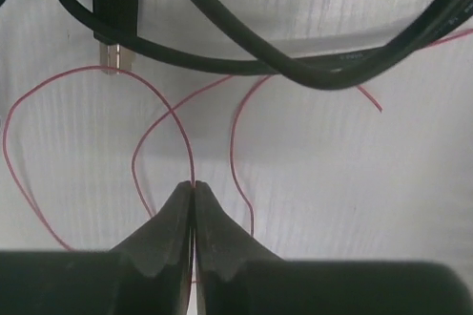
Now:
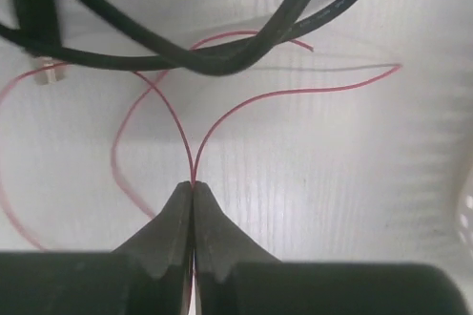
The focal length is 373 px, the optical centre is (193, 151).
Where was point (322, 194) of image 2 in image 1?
[368, 225]
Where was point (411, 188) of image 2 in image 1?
[462, 233]
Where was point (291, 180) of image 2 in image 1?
[339, 207]
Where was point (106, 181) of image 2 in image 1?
[149, 181]
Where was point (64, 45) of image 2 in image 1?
[139, 35]
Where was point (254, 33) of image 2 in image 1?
[331, 51]
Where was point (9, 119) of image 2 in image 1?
[63, 104]
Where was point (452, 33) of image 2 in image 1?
out of view
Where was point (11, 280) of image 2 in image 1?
on the gripper
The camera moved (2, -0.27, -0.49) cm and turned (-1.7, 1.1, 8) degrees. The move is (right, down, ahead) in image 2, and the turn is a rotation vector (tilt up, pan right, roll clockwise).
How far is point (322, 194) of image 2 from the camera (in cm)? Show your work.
In image 1: (368, 225)
Lens distortion: small
With the camera's turn undone = (368, 225) rotated by (1.7, -1.1, -8) degrees = (366, 189)
Parallax in x = 366 - 322 = 44 px
Pixels from centre = 366 - 193 = 173 px
Depth = (focal length * move right - pixels from centre * move ahead) / parallax = (373 * 2 - 173 * (-0.49)) / 44 = (746 - (-84.77)) / 44 = 830.77 / 44 = 18.9 cm
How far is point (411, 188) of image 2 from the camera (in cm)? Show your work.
In image 1: (462, 233)
Lens distortion: small
With the camera's turn undone = (462, 233) rotated by (1.7, -1.1, -8) degrees = (458, 184)
Parallax in x = 458 - 411 = 47 px
Pixels from centre = 458 - 193 = 265 px
Depth = (focal length * move right - pixels from centre * move ahead) / parallax = (373 * 2 - 265 * (-0.49)) / 47 = (746 - (-129.85)) / 47 = 875.85 / 47 = 18.6 cm
